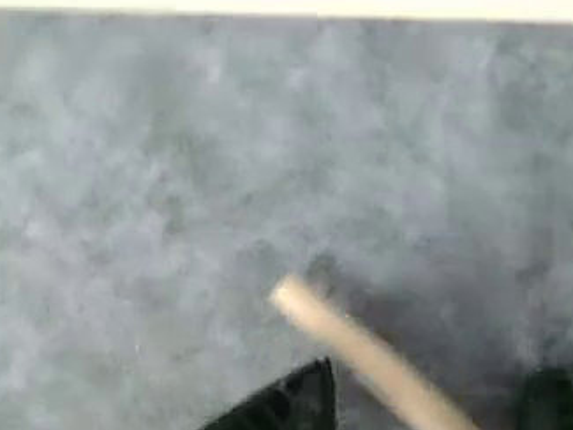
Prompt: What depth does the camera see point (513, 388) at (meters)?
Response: 0.117m

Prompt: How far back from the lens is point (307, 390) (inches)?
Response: 4.5in

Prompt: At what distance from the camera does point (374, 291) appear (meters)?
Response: 0.115m

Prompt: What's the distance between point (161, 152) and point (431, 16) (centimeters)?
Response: 4.1cm

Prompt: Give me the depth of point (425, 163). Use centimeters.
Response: 10.6cm

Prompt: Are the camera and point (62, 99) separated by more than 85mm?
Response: yep

